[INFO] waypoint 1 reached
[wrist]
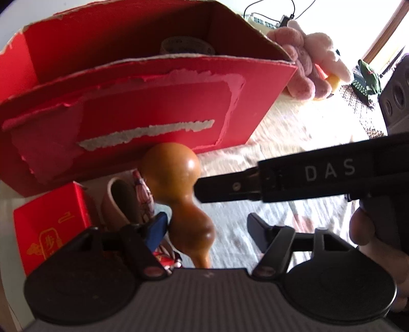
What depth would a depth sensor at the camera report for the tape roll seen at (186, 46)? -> The tape roll seen at (186, 46) sits about 10.2 inches away.
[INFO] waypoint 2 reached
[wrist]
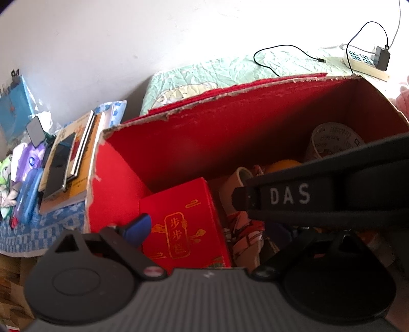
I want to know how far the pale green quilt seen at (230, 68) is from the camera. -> About 17.3 inches from the camera.
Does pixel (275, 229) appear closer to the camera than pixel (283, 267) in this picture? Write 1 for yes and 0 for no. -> 0
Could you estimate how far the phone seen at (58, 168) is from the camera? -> 12.1 inches or so.
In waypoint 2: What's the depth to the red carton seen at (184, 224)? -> Depth: 7.1 inches.
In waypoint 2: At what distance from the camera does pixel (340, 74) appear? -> The depth is 14.5 inches.
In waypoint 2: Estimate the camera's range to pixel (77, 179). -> Pixel (77, 179) sits about 12.1 inches away.
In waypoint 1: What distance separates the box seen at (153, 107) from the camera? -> About 4.9 inches.
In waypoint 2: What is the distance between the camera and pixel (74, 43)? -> About 13.6 inches from the camera.
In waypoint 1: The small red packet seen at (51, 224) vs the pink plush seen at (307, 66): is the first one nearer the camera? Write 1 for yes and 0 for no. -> 1
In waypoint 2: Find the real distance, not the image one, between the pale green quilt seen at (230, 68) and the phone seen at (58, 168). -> Looks like 18.5 inches.
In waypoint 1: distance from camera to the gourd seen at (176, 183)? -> Approximately 5.7 inches.
